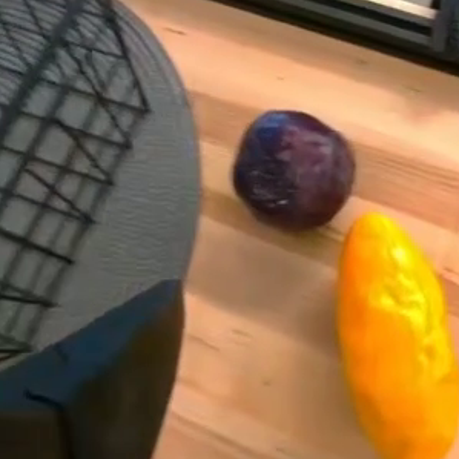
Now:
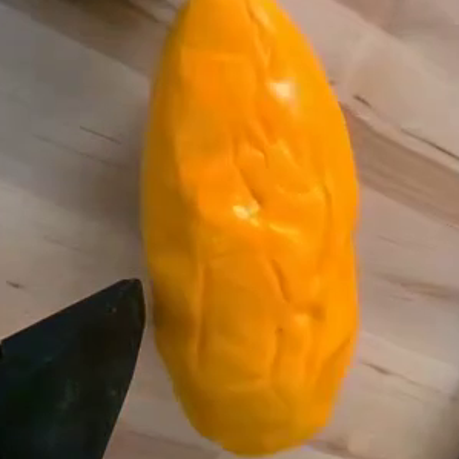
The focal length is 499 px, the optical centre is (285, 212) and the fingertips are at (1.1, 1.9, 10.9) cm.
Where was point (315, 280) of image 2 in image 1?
[426, 337]
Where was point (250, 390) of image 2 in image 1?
[403, 389]
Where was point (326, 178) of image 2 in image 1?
[425, 291]
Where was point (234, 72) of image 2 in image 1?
[380, 246]
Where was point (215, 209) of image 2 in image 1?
[374, 301]
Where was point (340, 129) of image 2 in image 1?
[430, 273]
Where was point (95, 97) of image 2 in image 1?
[309, 279]
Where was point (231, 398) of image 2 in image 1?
[393, 395]
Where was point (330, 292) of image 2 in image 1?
[436, 344]
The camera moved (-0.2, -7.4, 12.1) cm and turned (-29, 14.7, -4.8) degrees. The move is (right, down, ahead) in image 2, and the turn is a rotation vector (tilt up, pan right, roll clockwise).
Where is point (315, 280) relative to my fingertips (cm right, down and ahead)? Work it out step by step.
In image 1: (426, 337)
Lens distortion: small
With the camera's turn undone = (426, 337) rotated by (29, -14.7, 4.8) degrees = (292, 84)
Parallax in y = 84 - 280 = -196 px
Pixels from centre = 84 - 212 = -128 px
Depth = (focal length * move down - pixels from centre * move ahead) / parallax = (499 * (-7.4) - (-128) * 12.1) / (-196) = (-3692.6 - (-1548.8)) / (-196) = -2143.8 / (-196) = 10.9 cm
Right of the camera = (x - centre x) * depth / focal length = (315 - 285) * 10.9 / 499 = 0.7 cm
Down from the camera = (y - centre y) * depth / focal length = (280 - 212) * 10.9 / 499 = 1.5 cm
From the fingertips = (right, down, depth) - fingertips = (0.7, 1.5, 10.9) - (1.1, 1.9, 10.9) = (-0.4, -0.4, 0.0) cm
Would closing now pinch that exact spot? yes
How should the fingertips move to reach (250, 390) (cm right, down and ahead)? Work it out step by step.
In image 1: (403, 389)
Lens distortion: small
With the camera's turn undone = (403, 389) rotated by (29, -14.7, 4.8) degrees = (264, 130)
Parallax in y = 130 - 390 = -260 px
Pixels from centre = 130 - 212 = -82 px
Depth = (focal length * move down - pixels from centre * move ahead) / parallax = (499 * (-7.4) - (-82) * 12.1) / (-260) = (-3692.6 - (-992.2)) / (-260) = -2700.4 / (-260) = 10.4 cm
Right of the camera = (x - centre x) * depth / focal length = (250 - 285) * 10.4 / 499 = -0.7 cm
Down from the camera = (y - centre y) * depth / focal length = (390 - 212) * 10.4 / 499 = 3.7 cm
From the fingertips = (right, down, depth) - fingertips = (-0.7, 3.7, 10.4) - (1.1, 1.9, 10.9) = (-1.8, 1.8, -0.5) cm
Would closing now pinch that exact spot? maybe
